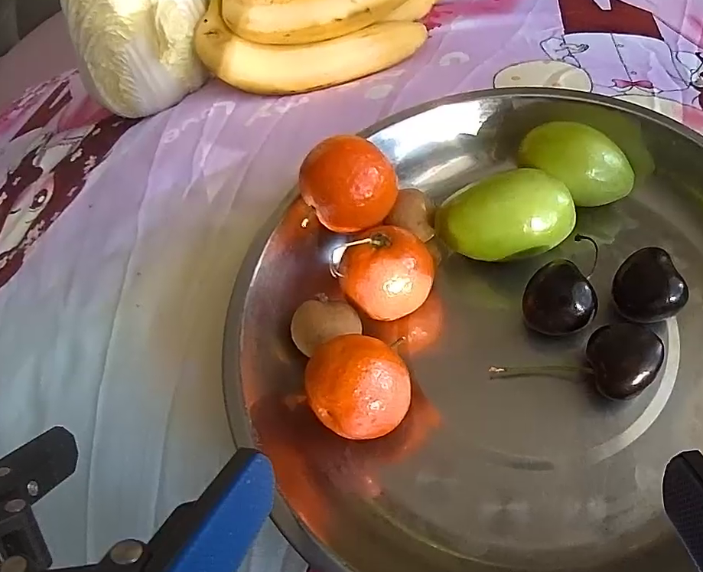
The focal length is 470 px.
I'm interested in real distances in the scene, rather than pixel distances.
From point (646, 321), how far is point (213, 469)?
0.579ft

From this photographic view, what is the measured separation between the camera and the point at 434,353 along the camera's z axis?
17.7 cm

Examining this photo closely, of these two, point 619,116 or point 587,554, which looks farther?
point 619,116

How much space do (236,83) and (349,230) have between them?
7.55 inches

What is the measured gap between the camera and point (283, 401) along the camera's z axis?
0.543ft

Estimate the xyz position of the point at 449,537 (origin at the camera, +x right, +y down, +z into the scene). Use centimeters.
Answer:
(2.9, 8.3, 13.7)

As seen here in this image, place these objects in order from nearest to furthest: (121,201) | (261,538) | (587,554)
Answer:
(587,554) < (261,538) < (121,201)

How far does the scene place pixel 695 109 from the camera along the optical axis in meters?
0.205

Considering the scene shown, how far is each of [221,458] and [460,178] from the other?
16.5cm

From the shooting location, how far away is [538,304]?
0.160 metres

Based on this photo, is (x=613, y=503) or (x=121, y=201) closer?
(x=613, y=503)

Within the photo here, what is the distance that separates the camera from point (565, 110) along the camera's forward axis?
0.199 metres

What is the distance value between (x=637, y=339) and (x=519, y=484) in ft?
0.212

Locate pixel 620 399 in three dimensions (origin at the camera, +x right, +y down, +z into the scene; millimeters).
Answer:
(90, 39, 137)

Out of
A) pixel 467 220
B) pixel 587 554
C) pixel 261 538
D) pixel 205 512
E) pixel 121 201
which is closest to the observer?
pixel 205 512

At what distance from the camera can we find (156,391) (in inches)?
7.88

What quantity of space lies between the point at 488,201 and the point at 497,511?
11.4 cm

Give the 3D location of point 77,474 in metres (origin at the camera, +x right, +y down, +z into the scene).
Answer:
(-0.139, 0.085, 0.188)

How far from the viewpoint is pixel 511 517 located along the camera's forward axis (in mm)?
136

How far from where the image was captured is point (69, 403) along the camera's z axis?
0.213 meters

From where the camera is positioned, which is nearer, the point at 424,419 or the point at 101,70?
the point at 424,419

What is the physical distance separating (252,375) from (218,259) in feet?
0.299

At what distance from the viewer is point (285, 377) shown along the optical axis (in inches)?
6.81
